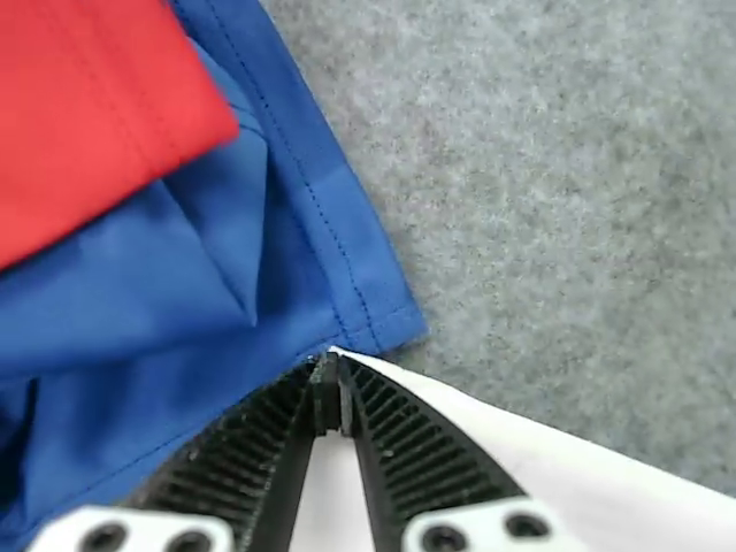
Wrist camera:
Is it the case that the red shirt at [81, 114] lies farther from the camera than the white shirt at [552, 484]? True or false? false
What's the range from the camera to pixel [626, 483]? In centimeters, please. 12.8
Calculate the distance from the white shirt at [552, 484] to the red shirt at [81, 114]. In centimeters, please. 13.0
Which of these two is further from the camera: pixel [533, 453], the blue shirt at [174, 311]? pixel [533, 453]
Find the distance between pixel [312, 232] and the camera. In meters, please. 0.131
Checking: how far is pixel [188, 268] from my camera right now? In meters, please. 0.103
